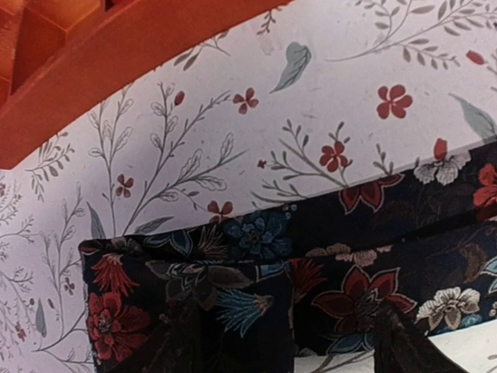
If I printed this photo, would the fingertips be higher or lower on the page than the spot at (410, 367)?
higher
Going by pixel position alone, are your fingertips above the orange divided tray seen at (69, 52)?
no
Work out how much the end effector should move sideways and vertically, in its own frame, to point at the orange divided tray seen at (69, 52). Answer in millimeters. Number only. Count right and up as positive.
[-106, 83]
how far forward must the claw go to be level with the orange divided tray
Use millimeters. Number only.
67
